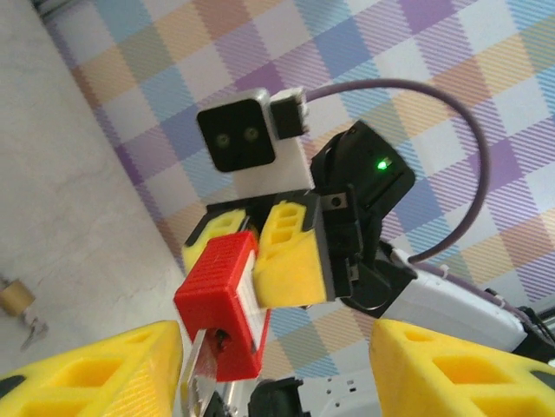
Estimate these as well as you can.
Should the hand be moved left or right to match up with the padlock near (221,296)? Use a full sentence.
Aligning the TCP with the padlock near (221,296) requires a shift to the left.
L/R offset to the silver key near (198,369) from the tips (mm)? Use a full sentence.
The lateral offset of the silver key near (198,369) from the gripper fingertips is 22 mm to the left.
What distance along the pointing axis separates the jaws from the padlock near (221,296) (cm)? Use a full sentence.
The gripper's remaining advance to be level with the padlock near (221,296) is 1.7 cm.
